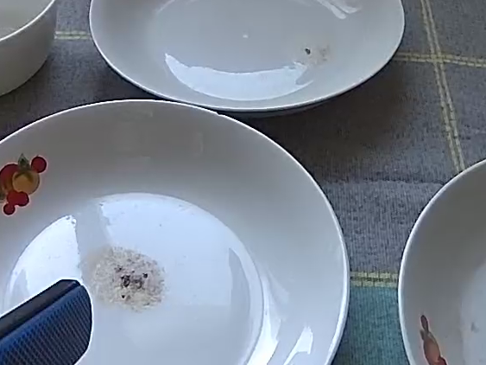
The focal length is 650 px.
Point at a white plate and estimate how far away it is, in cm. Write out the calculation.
Pixel: (247, 18)
Endpoints: (90, 18), (403, 18)
Size in pixels = 403 − 90 = 313 px
Physical size ≈ 18.1 cm
Depth = focal length × physical size / size in pixels = 650 × 18.1 / 313 = 37.6 cm
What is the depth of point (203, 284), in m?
0.27
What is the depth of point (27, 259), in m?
0.27
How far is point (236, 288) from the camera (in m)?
0.27
